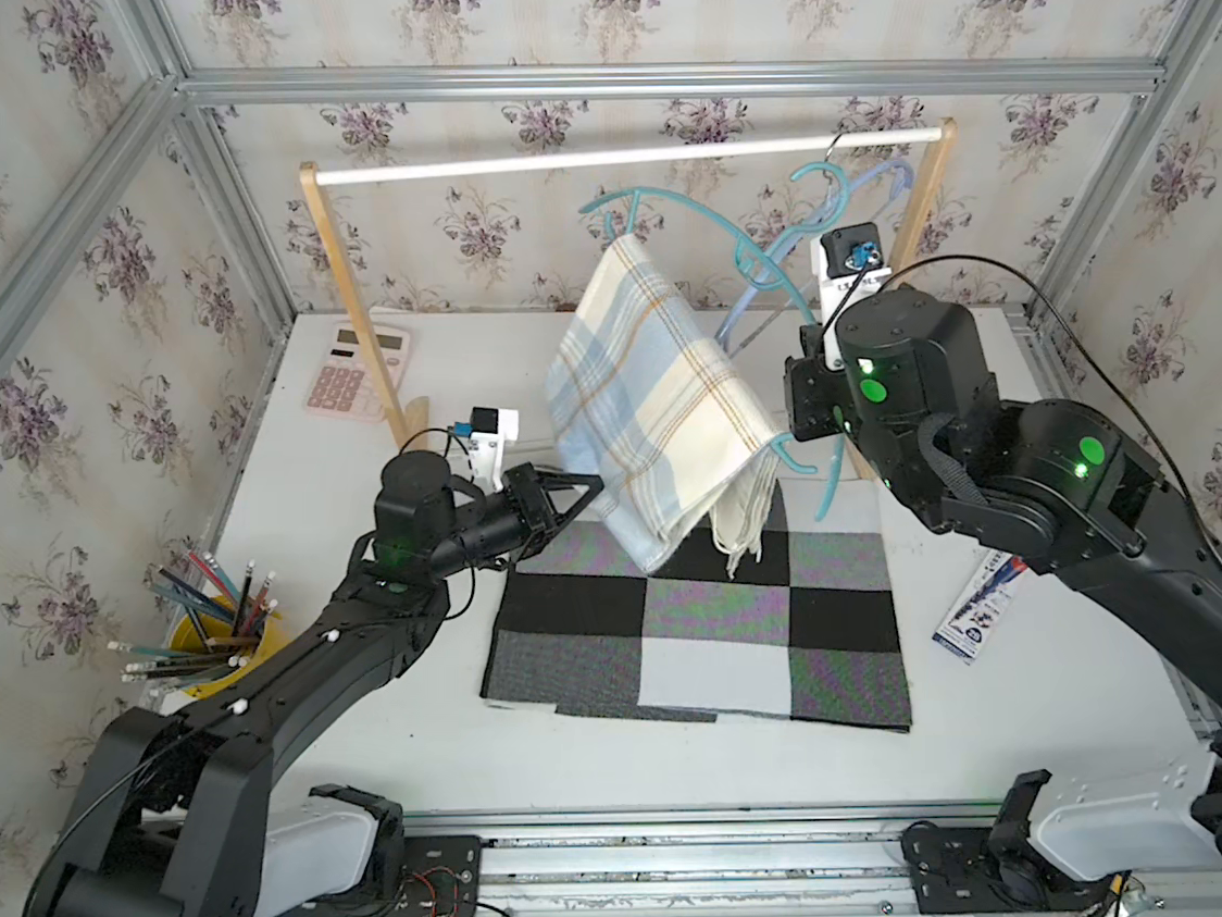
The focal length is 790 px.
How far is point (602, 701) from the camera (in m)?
0.85
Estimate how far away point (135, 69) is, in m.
0.91
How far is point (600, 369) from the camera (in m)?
0.79
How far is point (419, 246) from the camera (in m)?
1.19
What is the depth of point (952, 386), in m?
0.41
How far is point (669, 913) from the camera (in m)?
0.74
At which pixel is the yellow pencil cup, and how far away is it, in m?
(196, 622), 0.802 m
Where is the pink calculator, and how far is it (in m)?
(343, 384), 1.117 m
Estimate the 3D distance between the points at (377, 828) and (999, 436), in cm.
56.6
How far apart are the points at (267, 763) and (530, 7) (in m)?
0.82
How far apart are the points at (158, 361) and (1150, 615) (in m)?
1.02
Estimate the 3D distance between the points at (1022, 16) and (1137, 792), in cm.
82.2
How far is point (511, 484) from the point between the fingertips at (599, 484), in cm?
11.0
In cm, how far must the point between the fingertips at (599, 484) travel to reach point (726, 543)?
13.9
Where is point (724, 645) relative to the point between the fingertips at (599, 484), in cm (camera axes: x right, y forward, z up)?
13.6, 9.0, -19.2
